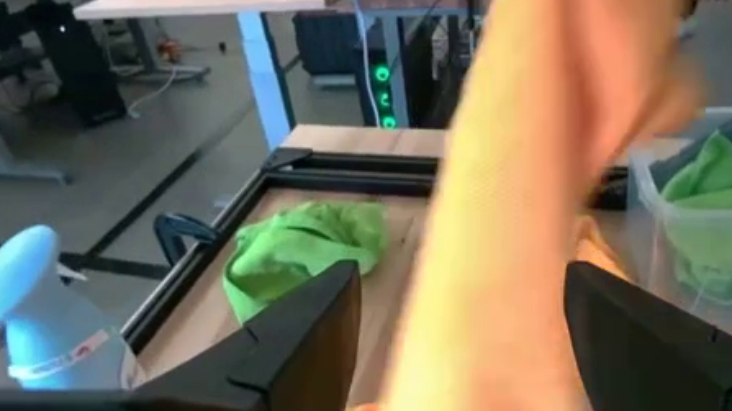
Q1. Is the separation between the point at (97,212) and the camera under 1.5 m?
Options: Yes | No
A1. No

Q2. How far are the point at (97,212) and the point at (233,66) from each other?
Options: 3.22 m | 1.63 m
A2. 1.63 m

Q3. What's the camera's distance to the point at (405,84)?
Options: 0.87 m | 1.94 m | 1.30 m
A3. 1.94 m

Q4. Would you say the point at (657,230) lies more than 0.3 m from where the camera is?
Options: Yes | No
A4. Yes

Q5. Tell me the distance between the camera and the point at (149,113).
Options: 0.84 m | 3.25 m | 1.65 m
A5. 3.25 m

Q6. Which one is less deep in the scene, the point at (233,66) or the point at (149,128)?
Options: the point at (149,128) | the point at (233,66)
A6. the point at (149,128)

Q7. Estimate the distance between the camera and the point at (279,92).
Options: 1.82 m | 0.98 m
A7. 1.82 m

